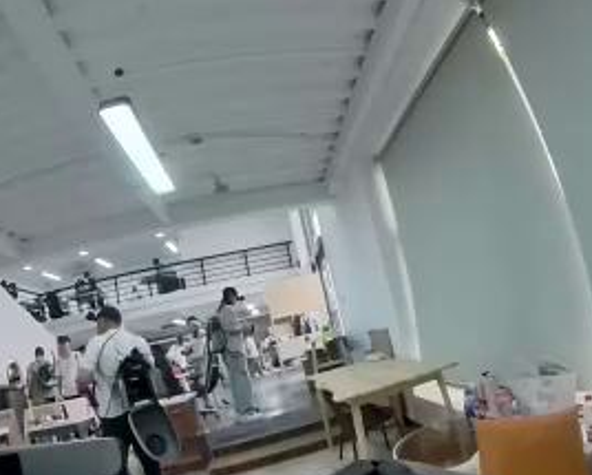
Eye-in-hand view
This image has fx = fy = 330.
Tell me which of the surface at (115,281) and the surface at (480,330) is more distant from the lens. the surface at (115,281)
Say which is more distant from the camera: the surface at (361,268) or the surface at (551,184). the surface at (361,268)
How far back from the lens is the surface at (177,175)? around 343 centimetres
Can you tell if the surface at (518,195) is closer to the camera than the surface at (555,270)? no
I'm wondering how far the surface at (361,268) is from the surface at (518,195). around 220 centimetres
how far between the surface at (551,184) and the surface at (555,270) around 39 centimetres
